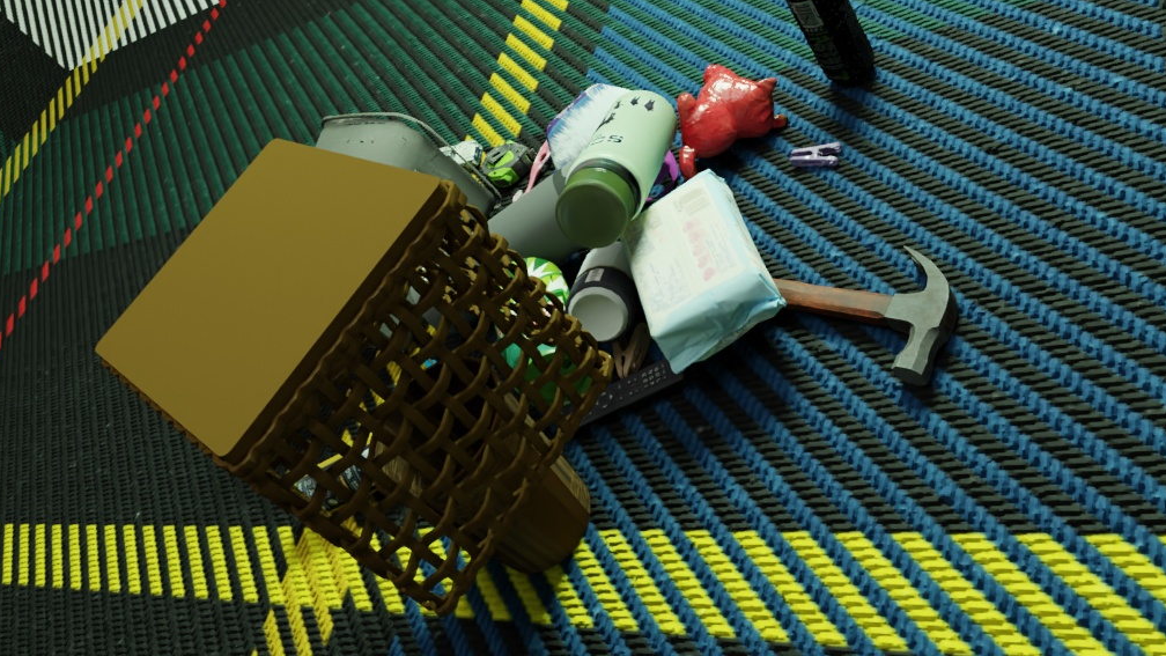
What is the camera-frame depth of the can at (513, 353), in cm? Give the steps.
Edge pixels: (524, 257), (553, 396)
Physical size across the line of sight: about 14.0 cm
Apparent size = sqrt((553 - 524)^2 + (396 - 257)^2) = 142 px
Focal length: about 1060 px
Depth = focal length * physical size / apparent size = 1060 * 14.0 / 142 = 104.5 cm
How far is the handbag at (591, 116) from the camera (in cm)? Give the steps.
Edge pixels: (582, 90), (660, 196)
Physical size across the line of sight: about 14.7 cm
Apparent size = sqrt((660 - 582)^2 + (196 - 90)^2) = 132 px
Depth = focal length * physical size / apparent size = 1060 * 14.7 / 132 = 118.0 cm
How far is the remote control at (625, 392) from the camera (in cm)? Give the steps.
Edge pixels: (581, 421), (681, 374)
Physical size across the line of sight: about 10.3 cm
Apparent size = sqrt((681 - 581)^2 + (421 - 374)^2) = 110 px
Depth = focal length * physical size / apparent size = 1060 * 10.3 / 110 = 99.3 cm
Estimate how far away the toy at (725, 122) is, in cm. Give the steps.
Edge pixels: (775, 77), (683, 175)
Physical size across the line of sight: about 13.8 cm
Apparent size = sqrt((775 - 683)^2 + (175 - 77)^2) = 134 px
Depth = focal length * physical size / apparent size = 1060 * 13.8 / 134 = 109.2 cm
